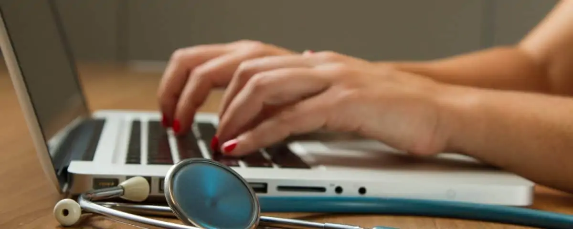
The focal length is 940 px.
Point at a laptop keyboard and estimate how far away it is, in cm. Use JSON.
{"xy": [194, 150], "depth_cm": 55.8}
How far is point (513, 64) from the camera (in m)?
0.75
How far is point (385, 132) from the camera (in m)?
0.53
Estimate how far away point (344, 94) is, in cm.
53.4
